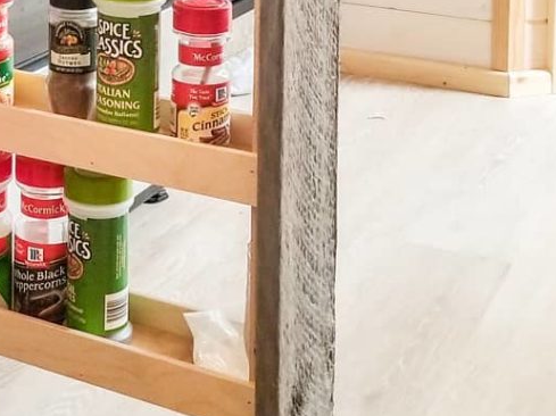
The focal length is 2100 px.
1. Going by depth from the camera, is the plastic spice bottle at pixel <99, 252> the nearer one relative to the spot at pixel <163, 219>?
Yes
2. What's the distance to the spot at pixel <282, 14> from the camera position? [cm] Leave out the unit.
154.9
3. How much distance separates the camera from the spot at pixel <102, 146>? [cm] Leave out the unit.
167.1
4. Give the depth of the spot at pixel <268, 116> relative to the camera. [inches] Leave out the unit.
61.8
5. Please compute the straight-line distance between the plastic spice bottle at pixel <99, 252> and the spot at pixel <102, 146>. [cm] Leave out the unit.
9.8
